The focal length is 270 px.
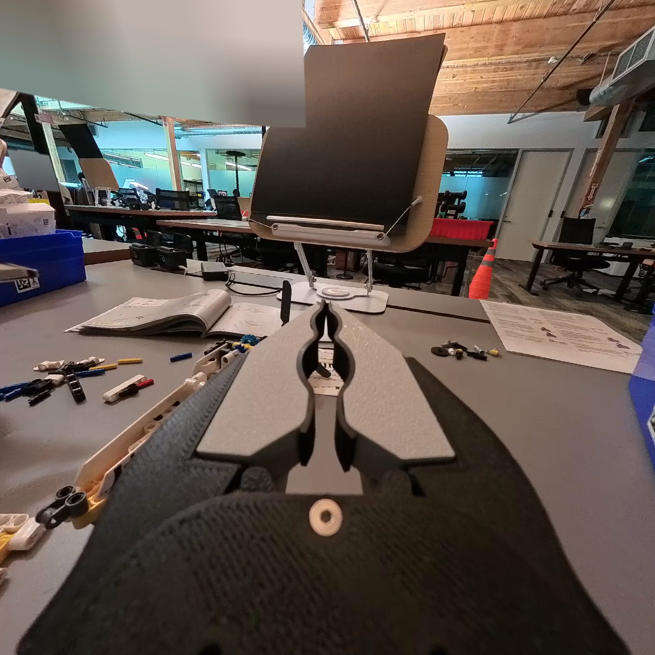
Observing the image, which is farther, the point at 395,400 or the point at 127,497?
the point at 395,400

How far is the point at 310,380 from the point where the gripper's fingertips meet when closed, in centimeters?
16.8

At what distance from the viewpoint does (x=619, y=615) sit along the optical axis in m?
0.134

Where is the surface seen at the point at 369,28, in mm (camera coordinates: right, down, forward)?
(597, -4268, 3923)

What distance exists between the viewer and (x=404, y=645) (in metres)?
0.037

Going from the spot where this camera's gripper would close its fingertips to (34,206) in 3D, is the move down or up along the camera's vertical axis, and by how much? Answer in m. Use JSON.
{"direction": "up", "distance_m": 0.207}

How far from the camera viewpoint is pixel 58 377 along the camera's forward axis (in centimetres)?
26.9

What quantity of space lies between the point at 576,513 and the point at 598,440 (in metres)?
0.104

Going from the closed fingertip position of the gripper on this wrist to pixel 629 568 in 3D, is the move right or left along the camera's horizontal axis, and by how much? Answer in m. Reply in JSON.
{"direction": "right", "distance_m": 0.168}

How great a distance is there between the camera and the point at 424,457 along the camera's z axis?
6.4cm

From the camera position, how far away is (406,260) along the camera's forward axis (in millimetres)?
2254

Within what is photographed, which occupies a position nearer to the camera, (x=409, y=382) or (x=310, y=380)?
(x=409, y=382)

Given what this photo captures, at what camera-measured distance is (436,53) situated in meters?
0.512

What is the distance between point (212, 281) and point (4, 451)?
513 mm

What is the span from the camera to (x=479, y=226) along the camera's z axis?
1541mm

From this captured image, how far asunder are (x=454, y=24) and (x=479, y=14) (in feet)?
1.097

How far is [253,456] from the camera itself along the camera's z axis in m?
0.064

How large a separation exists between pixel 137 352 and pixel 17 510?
0.644 feet

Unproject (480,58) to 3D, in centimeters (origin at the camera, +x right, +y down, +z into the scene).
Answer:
(226.7, -399.1, 407.2)

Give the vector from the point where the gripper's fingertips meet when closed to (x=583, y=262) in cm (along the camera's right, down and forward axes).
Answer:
(352.7, -88.7, 363.8)

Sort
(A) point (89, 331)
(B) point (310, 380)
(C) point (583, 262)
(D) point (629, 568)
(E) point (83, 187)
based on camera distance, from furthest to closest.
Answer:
1. (C) point (583, 262)
2. (E) point (83, 187)
3. (A) point (89, 331)
4. (B) point (310, 380)
5. (D) point (629, 568)

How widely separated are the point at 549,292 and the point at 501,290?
68.9 cm

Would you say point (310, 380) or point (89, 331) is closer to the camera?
point (310, 380)

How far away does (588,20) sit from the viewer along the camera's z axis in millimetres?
3584

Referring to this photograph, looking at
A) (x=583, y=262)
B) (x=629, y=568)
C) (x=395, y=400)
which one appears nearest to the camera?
(x=395, y=400)

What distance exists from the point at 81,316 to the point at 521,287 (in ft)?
16.299

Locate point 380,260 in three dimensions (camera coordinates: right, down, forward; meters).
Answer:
(0.480, -0.606, 2.484)
